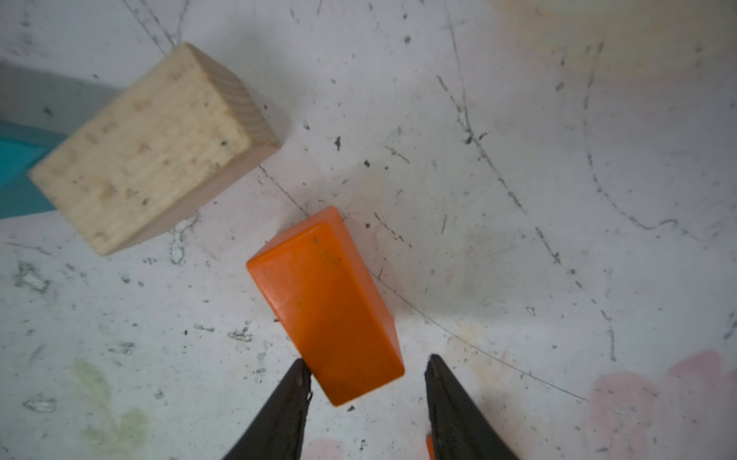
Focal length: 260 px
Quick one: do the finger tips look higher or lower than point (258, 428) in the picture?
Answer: higher
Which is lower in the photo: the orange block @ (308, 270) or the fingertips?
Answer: the fingertips
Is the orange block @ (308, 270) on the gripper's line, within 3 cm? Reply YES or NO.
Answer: NO
